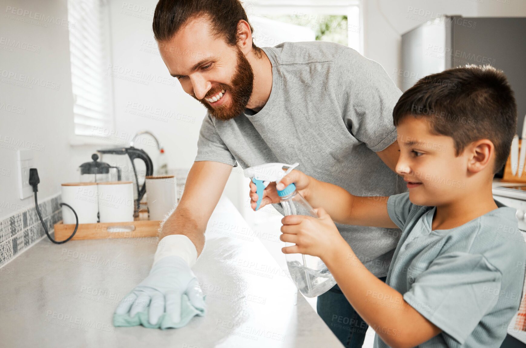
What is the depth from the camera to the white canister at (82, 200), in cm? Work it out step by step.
Opposite edges: (79, 182), (79, 224)
True size parallel to the image plane ≈ 14.5 cm
Size in pixels = 224 − 182 = 42 px
Focal length ≈ 380 px
Distance from the camera = focal length × true size / size in pixels = 380 × 14.5 / 42 = 131.2 cm
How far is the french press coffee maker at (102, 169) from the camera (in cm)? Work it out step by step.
Opposite edges: (89, 161), (120, 180)
True size parallel to the image plane ≈ 13.7 cm
Size in pixels = √((120 − 89)² + (180 − 161)²) = 36 px
Distance from the camera = focal length × true size / size in pixels = 380 × 13.7 / 36 = 144.6 cm
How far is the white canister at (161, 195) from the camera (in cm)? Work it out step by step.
Opposite edges: (161, 176), (161, 220)
True size parallel to the image plane ≈ 17.7 cm
Size in pixels = 220 − 176 = 44 px
Distance from the camera = focal length × true size / size in pixels = 380 × 17.7 / 44 = 152.9 cm
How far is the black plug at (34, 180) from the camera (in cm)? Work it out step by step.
Opposite edges: (34, 168), (34, 192)
True size parallel to the image plane ≈ 7.8 cm
Size in pixels = 192 − 168 = 24 px
Distance from the camera = focal length × true size / size in pixels = 380 × 7.8 / 24 = 123.5 cm
